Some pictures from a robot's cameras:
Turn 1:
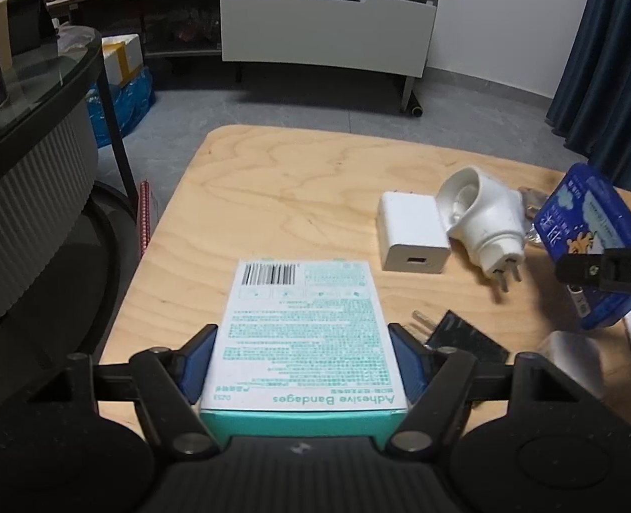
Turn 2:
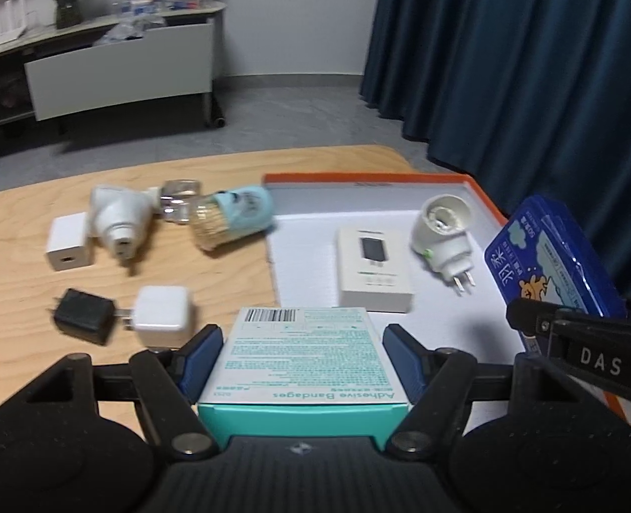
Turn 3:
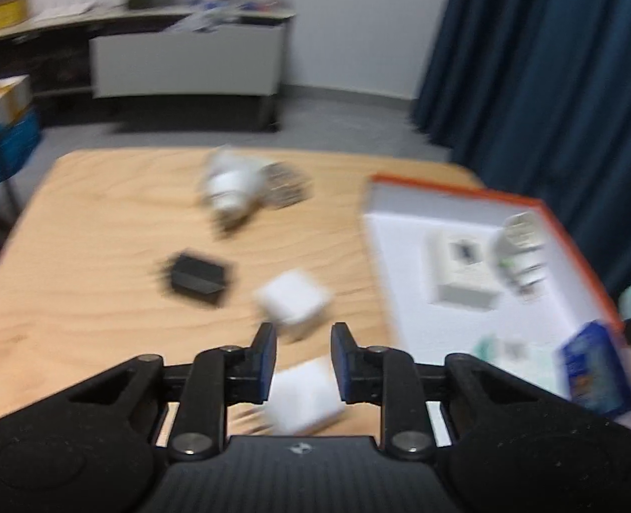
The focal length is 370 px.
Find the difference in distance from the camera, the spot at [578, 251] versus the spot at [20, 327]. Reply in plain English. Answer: Estimated 69.3 cm.
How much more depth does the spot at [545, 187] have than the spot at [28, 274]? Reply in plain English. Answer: 76.9 cm farther.
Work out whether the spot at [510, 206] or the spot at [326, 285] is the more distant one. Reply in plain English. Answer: It would be the spot at [510, 206].
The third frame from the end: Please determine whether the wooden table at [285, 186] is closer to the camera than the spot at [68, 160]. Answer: Yes.
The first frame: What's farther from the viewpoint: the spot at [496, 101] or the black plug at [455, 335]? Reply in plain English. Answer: It's the spot at [496, 101].
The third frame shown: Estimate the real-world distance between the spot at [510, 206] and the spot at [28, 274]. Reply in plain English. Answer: I'd say 51.3 cm.
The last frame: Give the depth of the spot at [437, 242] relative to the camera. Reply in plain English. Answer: Around 34.4 cm.
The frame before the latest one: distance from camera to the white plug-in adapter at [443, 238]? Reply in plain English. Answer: 31.2 cm.
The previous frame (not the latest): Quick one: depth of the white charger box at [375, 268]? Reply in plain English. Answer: Approximately 30.0 cm.
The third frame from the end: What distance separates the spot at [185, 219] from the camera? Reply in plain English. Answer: The depth is 25.8 cm.
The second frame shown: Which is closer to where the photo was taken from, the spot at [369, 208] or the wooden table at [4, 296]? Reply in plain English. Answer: That would be the wooden table at [4, 296].
